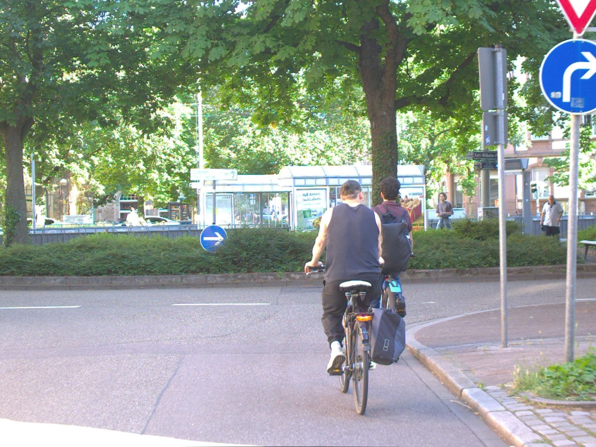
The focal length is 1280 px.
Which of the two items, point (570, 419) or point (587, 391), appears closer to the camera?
point (570, 419)

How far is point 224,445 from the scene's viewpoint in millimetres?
8294

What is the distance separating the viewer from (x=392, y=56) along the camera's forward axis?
27.8m

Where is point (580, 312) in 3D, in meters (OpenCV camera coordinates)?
(3.82, 1.19, 17.31)

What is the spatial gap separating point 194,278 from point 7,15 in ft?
21.8

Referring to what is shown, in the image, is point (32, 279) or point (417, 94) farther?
point (417, 94)

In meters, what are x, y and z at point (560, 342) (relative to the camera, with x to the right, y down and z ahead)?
(2.76, 1.24, 13.45)

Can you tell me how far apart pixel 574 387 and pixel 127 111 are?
2502cm

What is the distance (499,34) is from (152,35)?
863 centimetres

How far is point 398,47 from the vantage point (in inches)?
1082

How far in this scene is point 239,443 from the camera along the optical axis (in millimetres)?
8253

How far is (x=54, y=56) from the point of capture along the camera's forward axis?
30.4 meters

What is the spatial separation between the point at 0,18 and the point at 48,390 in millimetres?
16963

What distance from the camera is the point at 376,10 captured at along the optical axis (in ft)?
87.0

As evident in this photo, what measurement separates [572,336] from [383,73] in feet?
51.7

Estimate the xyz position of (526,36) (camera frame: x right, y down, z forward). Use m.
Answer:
(5.82, -4.72, 32.53)

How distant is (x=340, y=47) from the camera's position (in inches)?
1084

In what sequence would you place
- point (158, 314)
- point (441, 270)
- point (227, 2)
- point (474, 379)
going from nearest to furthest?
point (474, 379)
point (158, 314)
point (441, 270)
point (227, 2)

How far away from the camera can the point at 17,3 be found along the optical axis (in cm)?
2711

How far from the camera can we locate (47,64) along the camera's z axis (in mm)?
30230

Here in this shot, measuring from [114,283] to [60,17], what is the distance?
6432mm

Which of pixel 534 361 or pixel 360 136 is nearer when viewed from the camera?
pixel 534 361

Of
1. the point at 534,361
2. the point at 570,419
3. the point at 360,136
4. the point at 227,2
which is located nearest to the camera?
the point at 570,419
